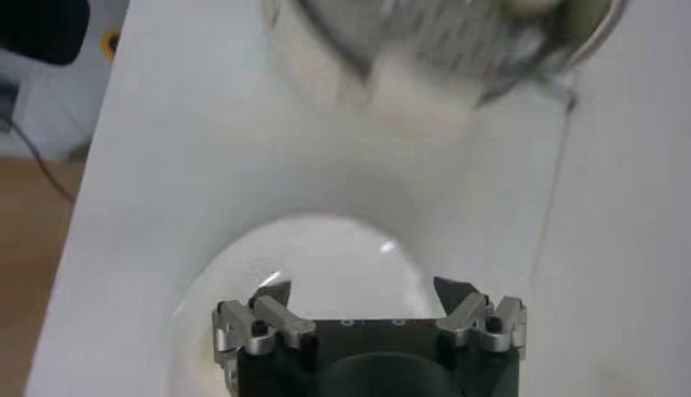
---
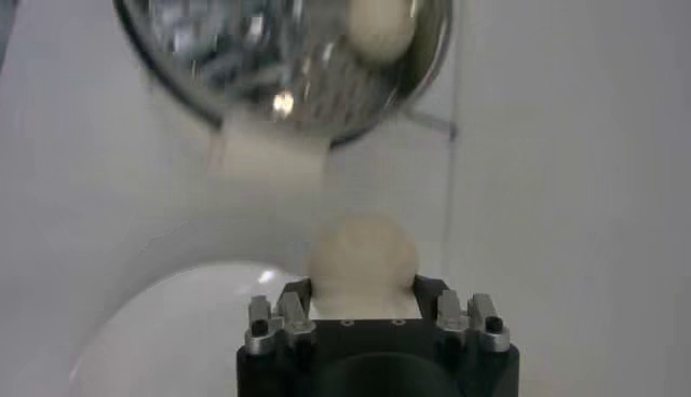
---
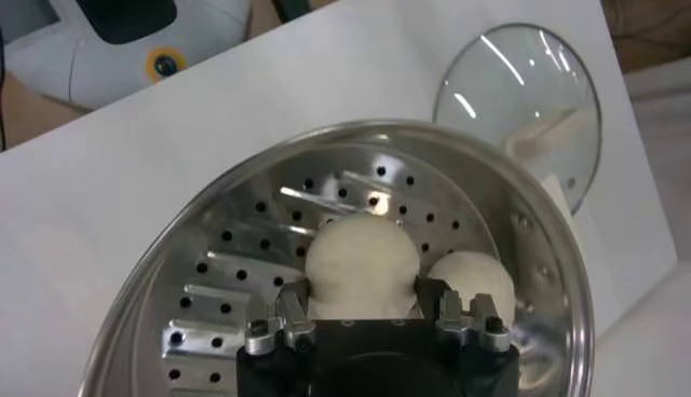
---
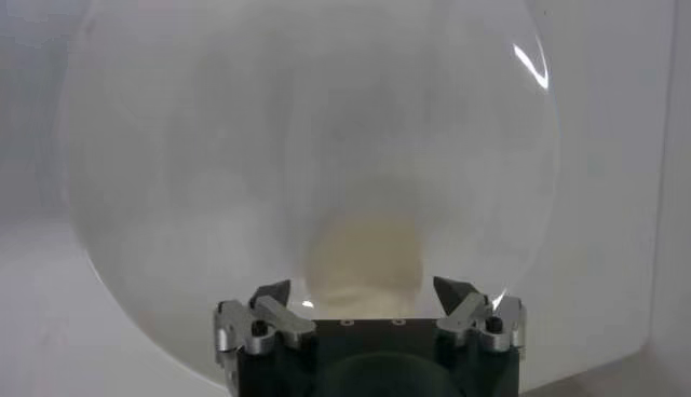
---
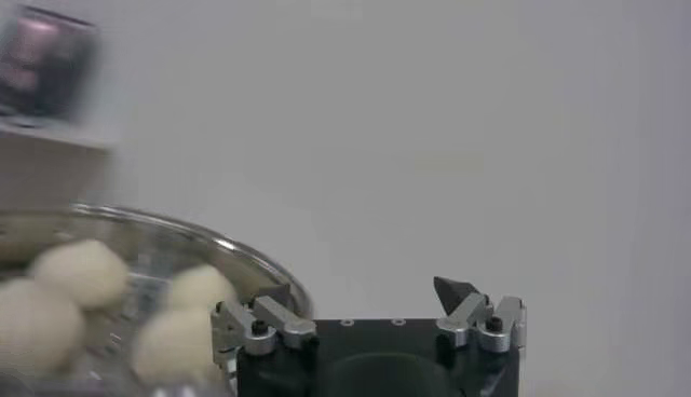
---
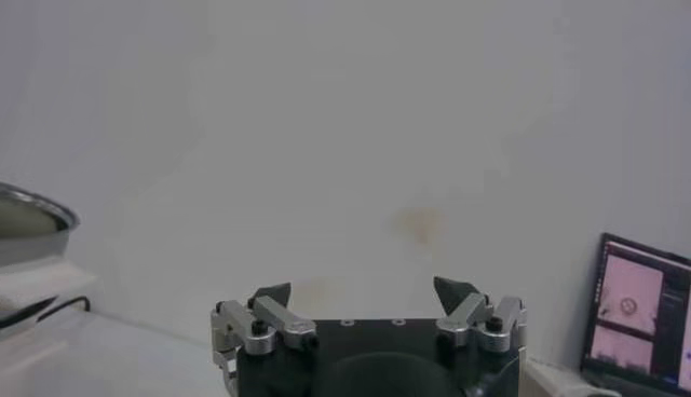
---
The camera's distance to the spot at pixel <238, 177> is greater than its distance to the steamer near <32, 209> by 22 cm.
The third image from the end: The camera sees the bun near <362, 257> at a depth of 25 cm.
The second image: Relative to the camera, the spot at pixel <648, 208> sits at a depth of 79 cm.
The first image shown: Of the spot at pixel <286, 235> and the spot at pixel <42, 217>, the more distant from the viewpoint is the spot at pixel <42, 217>.
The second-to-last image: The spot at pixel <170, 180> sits 77 cm from the camera.
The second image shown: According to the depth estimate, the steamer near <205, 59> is 31 cm from the camera.
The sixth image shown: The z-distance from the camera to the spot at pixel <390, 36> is 63 cm.
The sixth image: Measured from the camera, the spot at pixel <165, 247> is 63 cm away.
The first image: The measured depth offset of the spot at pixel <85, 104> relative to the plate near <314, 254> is 39 cm.
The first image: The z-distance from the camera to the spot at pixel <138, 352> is 37 cm.
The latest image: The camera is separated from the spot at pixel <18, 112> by 63 cm.
